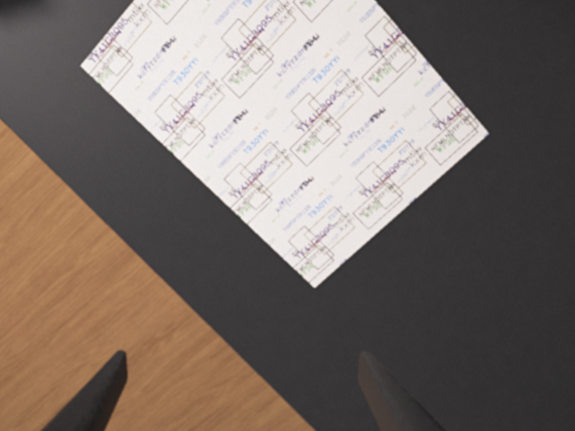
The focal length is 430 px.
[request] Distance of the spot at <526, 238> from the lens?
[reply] ~43.8 cm
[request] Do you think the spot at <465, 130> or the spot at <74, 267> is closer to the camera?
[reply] the spot at <465, 130>
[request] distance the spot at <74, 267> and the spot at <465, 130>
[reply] ~108.5 cm
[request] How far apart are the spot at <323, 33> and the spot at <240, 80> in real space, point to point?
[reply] ~8.0 cm
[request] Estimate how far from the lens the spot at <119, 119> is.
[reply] ~36.9 cm
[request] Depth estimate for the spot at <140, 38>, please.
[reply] ~35.4 cm
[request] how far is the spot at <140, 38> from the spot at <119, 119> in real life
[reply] ~7.1 cm
